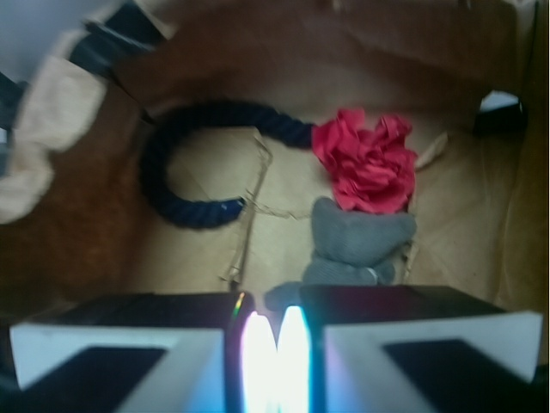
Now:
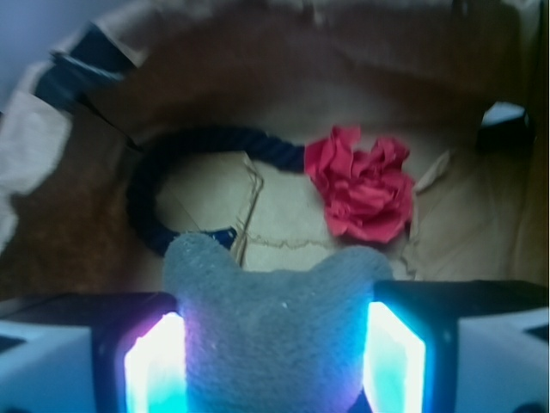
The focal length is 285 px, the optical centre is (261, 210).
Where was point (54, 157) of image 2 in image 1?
[85, 117]
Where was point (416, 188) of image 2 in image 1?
[415, 166]
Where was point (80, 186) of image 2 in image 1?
[96, 153]
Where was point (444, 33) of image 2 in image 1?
[450, 20]
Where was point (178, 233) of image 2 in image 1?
[189, 202]
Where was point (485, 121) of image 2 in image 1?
[482, 107]
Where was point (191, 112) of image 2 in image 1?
[204, 85]
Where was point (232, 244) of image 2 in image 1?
[241, 213]
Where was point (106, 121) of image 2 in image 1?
[123, 91]
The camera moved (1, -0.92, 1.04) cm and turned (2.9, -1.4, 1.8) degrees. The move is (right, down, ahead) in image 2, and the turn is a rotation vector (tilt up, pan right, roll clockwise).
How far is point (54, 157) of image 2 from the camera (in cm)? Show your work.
Match in image 1: (85, 117)
Lens distortion: too large to triangulate
Depth by eye ~ 10.5 cm
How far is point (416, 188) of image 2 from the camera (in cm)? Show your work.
Match in image 1: (415, 166)
Lens distortion: small
Corrected for the turn = (415, 166) rotated by (-2.9, 1.4, -1.8) degrees = (422, 175)
Shift in y = 175 - 188 = -13 px
Pixels from centre = 175 - 210 = -35 px
Depth = (focal length * move down - pixels from centre * move ahead) / shift = (285 * (-0.92) - (-35) * 1.04) / (-13) = (-262.2 - (-36.4)) / (-13) = -225.8 / (-13) = 17.4 cm
